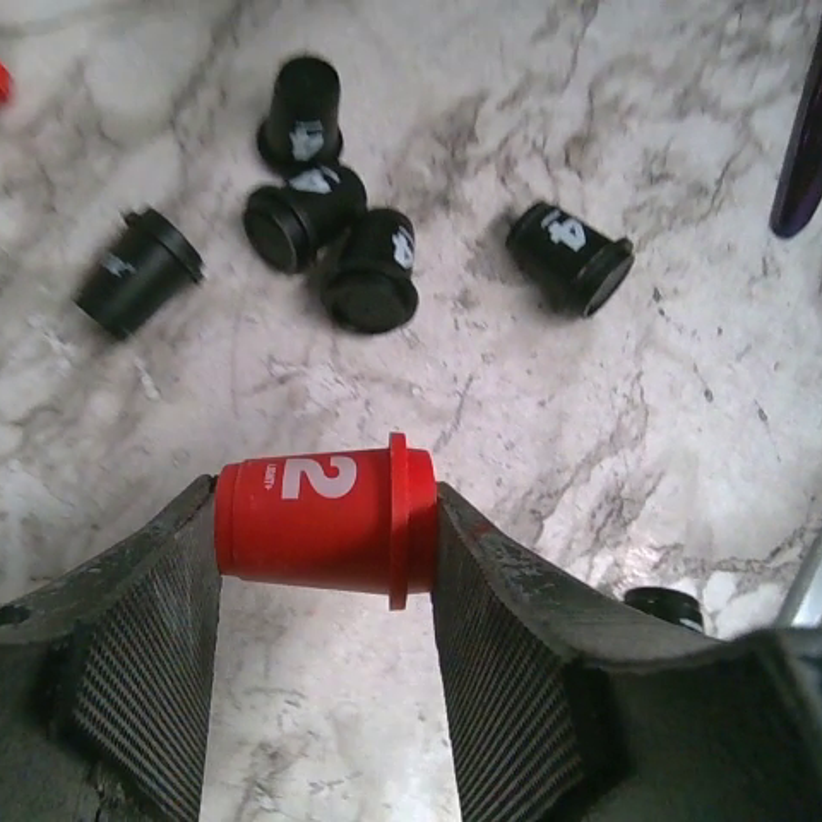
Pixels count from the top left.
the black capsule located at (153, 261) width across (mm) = 27
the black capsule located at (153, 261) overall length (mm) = 43
